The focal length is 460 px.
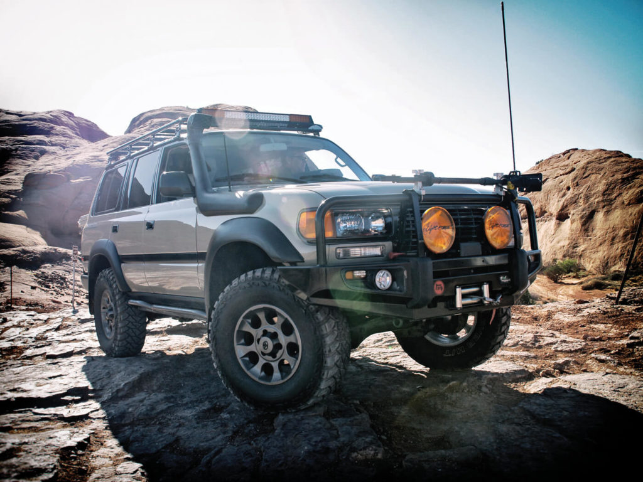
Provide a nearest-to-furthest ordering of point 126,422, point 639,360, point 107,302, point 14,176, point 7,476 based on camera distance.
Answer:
point 7,476 → point 126,422 → point 639,360 → point 107,302 → point 14,176

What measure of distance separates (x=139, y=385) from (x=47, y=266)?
47.8 feet

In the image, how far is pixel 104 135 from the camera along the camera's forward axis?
153 ft

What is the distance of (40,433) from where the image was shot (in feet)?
9.21

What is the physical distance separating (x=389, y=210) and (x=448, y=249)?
0.41m

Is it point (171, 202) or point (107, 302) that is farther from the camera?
point (107, 302)

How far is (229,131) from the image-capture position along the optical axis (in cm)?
391

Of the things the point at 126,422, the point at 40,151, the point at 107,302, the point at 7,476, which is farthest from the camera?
the point at 40,151

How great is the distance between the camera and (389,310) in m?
2.48

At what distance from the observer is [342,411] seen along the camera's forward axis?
2.93 meters

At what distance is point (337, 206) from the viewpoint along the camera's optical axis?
2.59 m

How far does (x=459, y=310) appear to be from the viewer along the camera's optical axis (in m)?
2.64

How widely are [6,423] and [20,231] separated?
19.6 meters

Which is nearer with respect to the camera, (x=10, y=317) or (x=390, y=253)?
(x=390, y=253)

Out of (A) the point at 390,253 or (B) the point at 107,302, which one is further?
(B) the point at 107,302

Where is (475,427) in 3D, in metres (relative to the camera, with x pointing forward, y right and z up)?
(2.62, 0.87, -1.06)

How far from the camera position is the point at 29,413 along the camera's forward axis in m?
3.21

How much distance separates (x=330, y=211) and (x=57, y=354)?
13.1 feet

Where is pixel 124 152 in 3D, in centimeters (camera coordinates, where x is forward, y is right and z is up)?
(568, -243, 109)

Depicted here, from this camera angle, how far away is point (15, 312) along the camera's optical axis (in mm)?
7652

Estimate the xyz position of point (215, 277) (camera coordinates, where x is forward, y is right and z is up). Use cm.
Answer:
(331, -76, -26)

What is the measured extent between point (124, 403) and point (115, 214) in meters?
2.31

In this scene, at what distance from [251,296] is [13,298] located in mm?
10776
